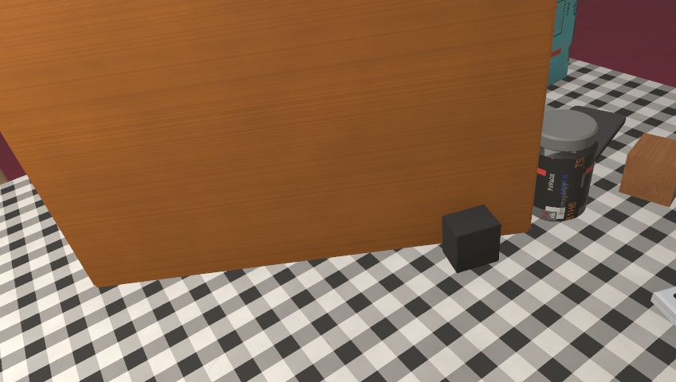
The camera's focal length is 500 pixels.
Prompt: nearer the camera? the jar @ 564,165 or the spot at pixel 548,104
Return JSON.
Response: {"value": "jar @ 564,165"}

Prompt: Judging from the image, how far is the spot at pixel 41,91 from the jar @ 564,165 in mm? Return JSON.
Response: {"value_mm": 453}

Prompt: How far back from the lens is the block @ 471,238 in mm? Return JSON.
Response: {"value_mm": 455}

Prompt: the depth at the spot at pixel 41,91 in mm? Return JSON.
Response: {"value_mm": 399}

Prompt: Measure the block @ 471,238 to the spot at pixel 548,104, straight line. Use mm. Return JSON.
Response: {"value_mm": 347}

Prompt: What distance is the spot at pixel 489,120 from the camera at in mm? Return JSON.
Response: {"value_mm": 431}

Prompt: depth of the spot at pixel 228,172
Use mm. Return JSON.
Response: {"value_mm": 451}

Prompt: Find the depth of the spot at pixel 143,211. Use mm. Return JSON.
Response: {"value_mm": 473}

